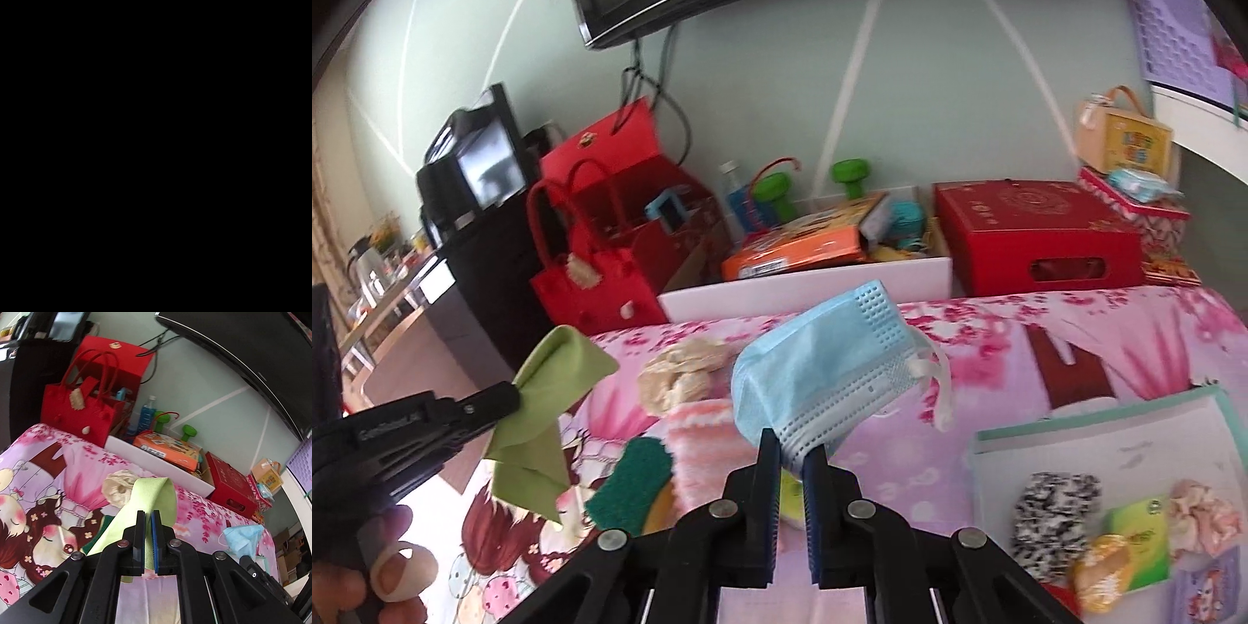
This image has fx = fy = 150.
(1) Which is further into the scene, the bed located at (26, 461) or the mask located at (242, 539)?
Solution: the bed
(2) what is distance between the bed located at (26, 461) and the red felt bag located at (74, 413)
A rough figure will do.
Solution: approx. 23cm
(3) Depth comparison between the red felt bag located at (74, 413) and the light green cloth located at (147, 496): which is farther?
Solution: the red felt bag
(4) If you measured from the camera, would the surface at (179, 567) or the surface at (156, 596) be closer?
Solution: the surface at (179, 567)
